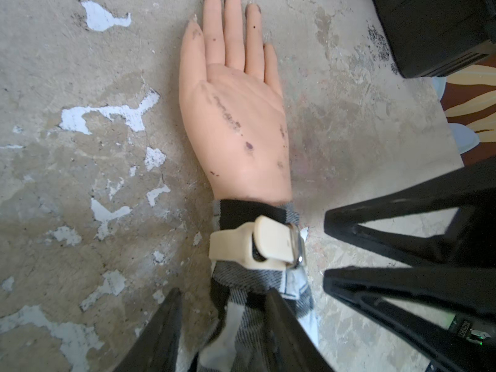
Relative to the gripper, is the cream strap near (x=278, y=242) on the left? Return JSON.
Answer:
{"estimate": false}
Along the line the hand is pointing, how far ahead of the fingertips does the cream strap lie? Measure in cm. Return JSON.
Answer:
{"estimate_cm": 1.6}
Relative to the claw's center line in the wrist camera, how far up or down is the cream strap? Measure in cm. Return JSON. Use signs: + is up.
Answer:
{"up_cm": 1.8}
